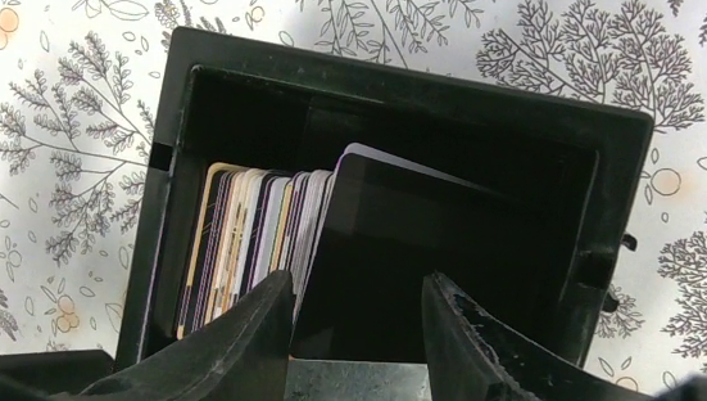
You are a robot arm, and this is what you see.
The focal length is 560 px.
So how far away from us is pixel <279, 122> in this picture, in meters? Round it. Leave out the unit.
0.19
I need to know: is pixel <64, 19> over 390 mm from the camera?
No.
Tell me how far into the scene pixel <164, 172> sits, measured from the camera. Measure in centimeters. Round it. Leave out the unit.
15
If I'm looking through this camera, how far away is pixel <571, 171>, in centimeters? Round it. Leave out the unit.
14
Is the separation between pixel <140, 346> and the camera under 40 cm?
Yes.
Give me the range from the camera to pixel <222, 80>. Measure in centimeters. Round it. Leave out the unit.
15
